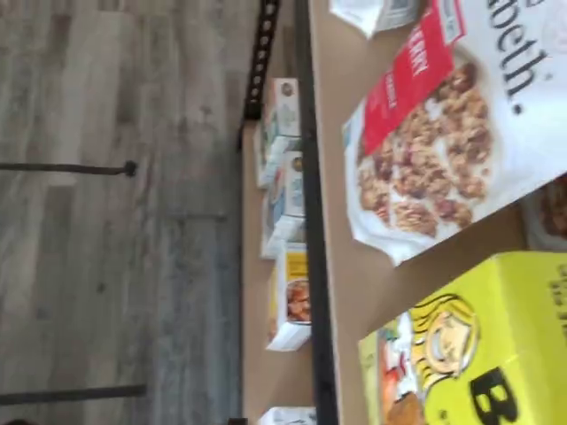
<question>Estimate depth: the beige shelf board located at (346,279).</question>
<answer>14.1 inches</answer>
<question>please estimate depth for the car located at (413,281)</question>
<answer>Car not visible</answer>
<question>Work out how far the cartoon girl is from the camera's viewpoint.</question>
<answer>9.2 inches</answer>
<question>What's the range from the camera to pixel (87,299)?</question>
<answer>40.8 inches</answer>
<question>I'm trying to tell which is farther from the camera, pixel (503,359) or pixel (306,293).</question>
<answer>Pixel (306,293)</answer>
